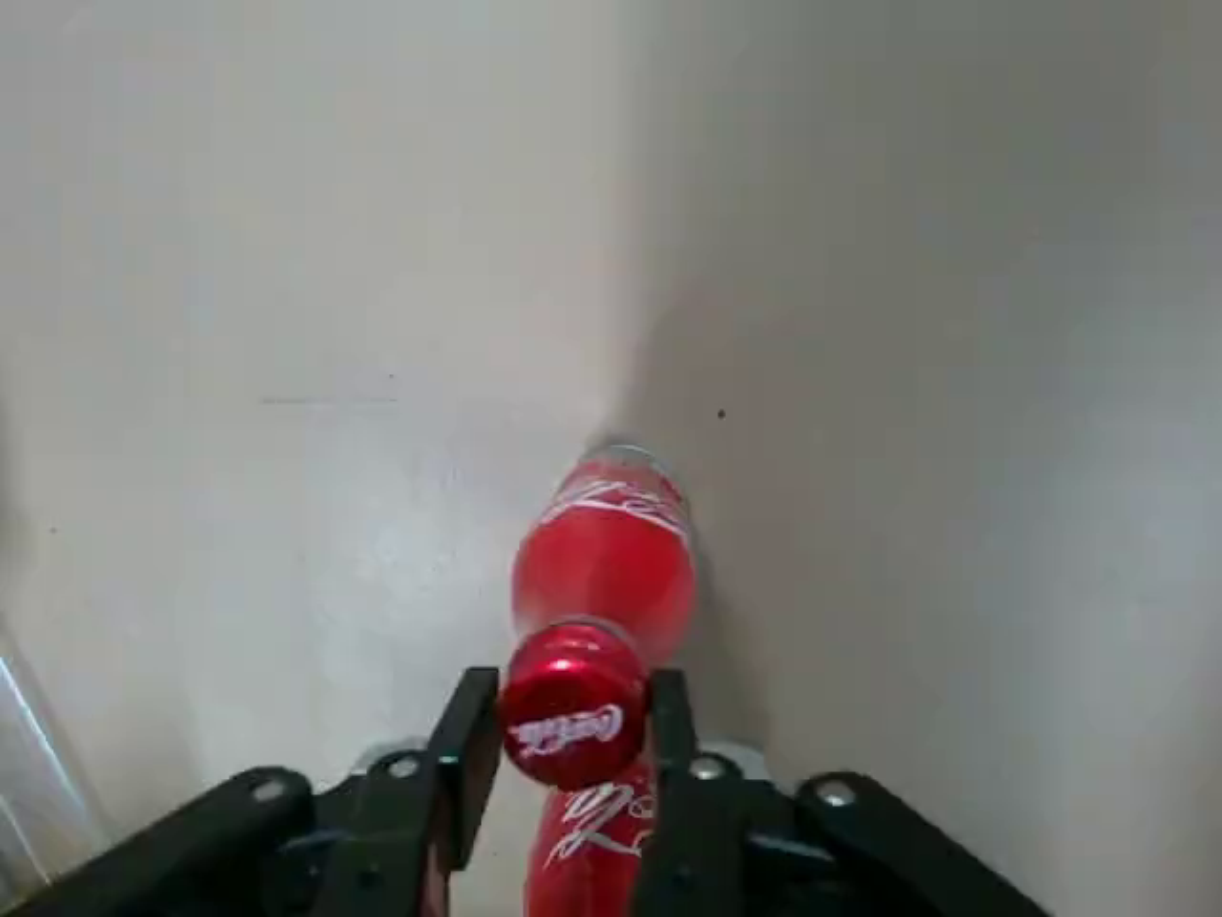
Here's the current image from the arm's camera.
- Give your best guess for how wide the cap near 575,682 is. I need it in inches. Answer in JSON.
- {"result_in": 1.1}
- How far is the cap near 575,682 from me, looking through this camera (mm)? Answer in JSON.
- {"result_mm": 132}
